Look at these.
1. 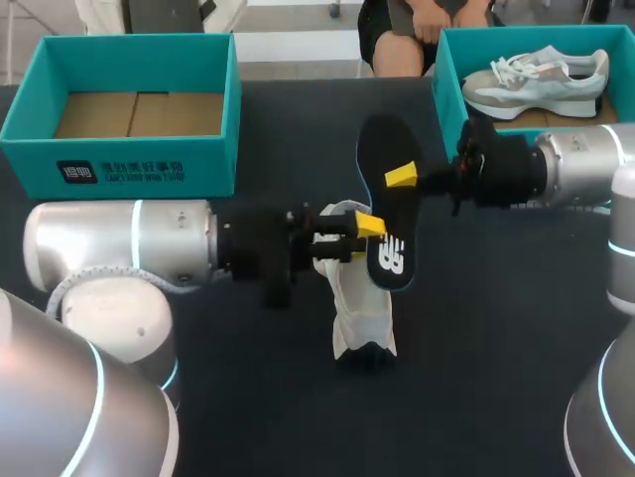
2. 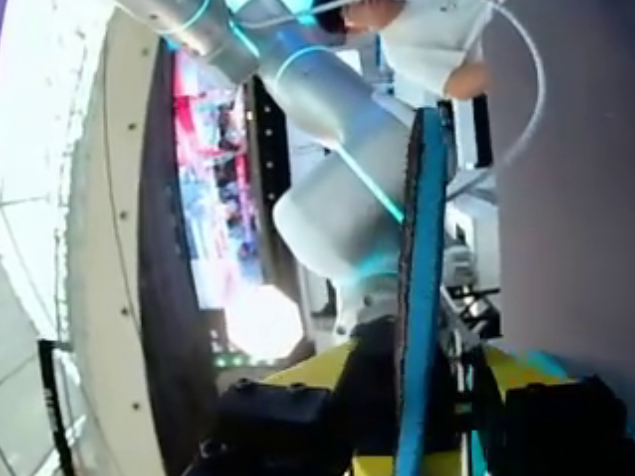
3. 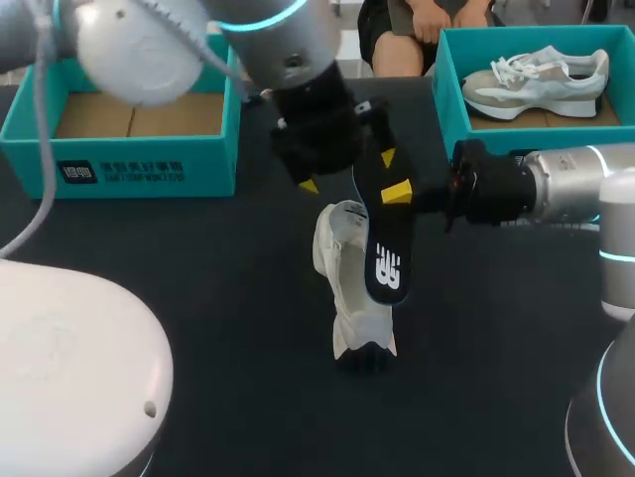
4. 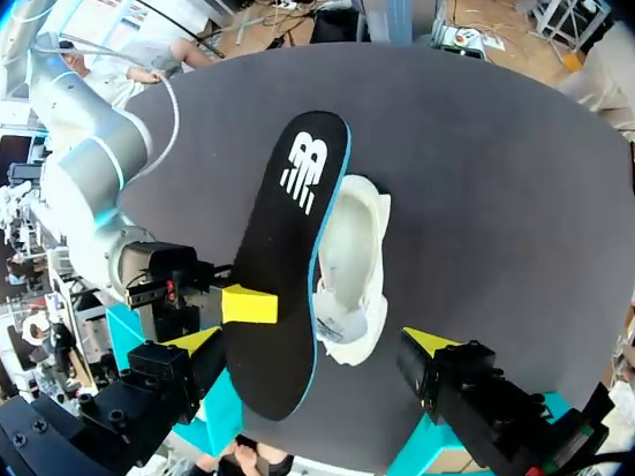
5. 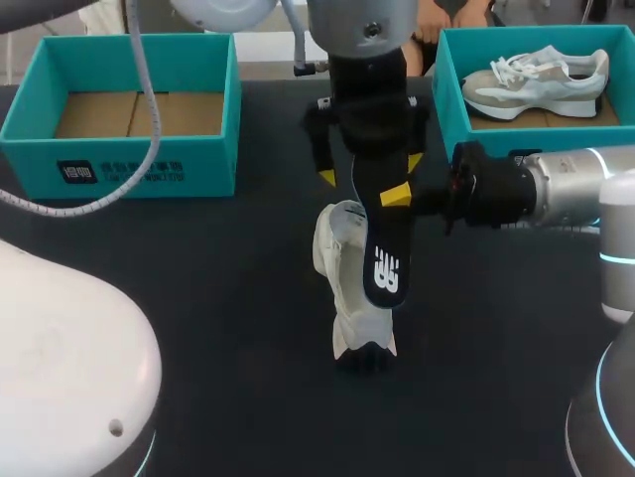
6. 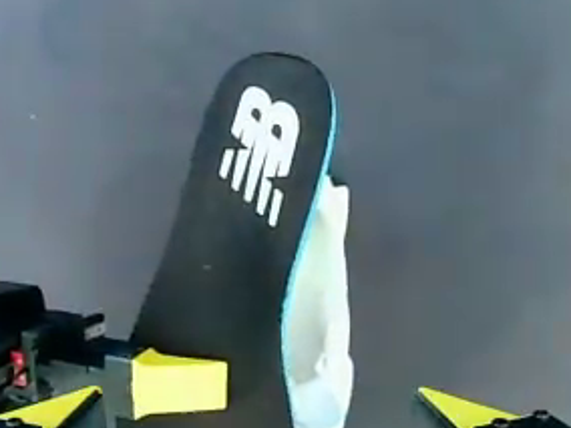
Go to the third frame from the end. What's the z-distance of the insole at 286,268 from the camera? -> I'd say 0.17m.
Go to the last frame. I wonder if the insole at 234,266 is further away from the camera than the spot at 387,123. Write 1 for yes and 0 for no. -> 0
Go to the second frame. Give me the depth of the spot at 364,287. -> Looks like 0.36m.
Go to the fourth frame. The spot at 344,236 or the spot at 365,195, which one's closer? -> The spot at 365,195 sits closer.
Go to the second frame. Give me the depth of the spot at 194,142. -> 6.08m, roughly.
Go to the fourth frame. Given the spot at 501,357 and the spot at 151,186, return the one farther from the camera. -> It's the spot at 151,186.
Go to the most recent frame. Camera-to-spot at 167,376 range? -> Maybe 0.15m.
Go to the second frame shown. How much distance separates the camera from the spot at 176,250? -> Its depth is about 6.04m.
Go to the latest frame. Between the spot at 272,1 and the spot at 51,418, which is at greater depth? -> The spot at 272,1 is deeper.
